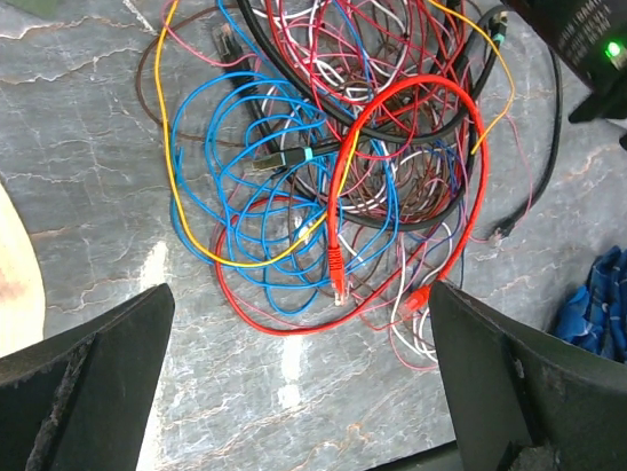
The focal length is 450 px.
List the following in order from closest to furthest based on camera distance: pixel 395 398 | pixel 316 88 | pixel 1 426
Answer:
pixel 1 426 < pixel 316 88 < pixel 395 398

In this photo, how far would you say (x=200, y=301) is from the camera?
273 millimetres

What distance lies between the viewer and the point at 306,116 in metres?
0.30

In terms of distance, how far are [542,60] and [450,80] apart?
8.60 inches

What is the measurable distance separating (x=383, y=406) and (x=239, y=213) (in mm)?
209

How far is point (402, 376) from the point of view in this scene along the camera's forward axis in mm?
382

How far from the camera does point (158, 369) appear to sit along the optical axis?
0.439ft

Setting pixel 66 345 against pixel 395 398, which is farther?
pixel 395 398

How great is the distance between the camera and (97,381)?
9.5 centimetres

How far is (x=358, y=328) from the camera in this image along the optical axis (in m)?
0.35

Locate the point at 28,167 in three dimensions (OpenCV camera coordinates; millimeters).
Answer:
(-140, -33, 216)

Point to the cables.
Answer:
(332, 158)

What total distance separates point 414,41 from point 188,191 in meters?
0.23

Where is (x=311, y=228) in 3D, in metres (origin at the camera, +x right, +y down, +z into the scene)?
(-0.001, -0.004, 0.295)

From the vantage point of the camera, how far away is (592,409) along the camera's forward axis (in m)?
0.07

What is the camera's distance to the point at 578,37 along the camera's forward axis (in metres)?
0.19

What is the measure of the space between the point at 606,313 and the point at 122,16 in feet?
1.96

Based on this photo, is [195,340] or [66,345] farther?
[195,340]
